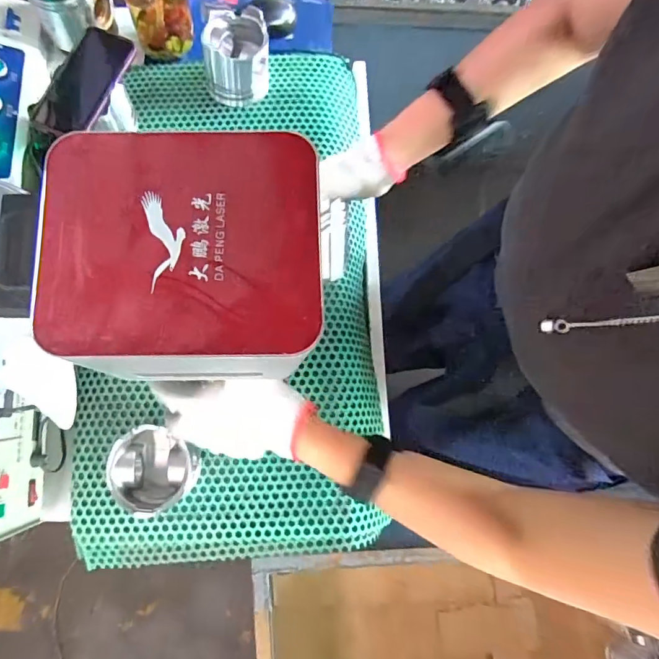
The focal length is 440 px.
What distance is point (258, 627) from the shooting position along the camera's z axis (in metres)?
0.571

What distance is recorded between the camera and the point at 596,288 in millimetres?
278

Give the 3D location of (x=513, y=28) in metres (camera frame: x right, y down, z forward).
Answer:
(0.146, -0.254, 0.405)

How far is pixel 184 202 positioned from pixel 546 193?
23.9cm

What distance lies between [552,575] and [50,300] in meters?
0.343

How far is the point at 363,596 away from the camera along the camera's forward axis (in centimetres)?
103.4

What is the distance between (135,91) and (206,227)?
611 mm

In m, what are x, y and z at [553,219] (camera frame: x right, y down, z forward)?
(0.134, -0.069, 0.308)

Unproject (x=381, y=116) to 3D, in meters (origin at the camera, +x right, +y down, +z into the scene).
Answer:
(0.102, -0.497, 1.064)

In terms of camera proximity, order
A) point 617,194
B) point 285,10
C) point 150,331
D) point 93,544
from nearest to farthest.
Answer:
point 150,331 → point 617,194 → point 93,544 → point 285,10

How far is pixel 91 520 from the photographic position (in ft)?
1.604

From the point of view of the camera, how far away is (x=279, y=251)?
18.3 cm

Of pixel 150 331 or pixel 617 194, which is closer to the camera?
pixel 150 331

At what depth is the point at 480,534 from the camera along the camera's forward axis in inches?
13.41

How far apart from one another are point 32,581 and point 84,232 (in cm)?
140.9

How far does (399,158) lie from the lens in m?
0.475

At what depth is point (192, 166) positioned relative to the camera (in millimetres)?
182

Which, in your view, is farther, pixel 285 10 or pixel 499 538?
pixel 285 10

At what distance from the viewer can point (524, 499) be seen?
35.6 cm

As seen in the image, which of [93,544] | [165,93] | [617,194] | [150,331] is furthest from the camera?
[165,93]

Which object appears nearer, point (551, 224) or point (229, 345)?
point (229, 345)

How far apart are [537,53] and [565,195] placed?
19.2 cm

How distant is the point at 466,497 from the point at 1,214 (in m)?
0.351
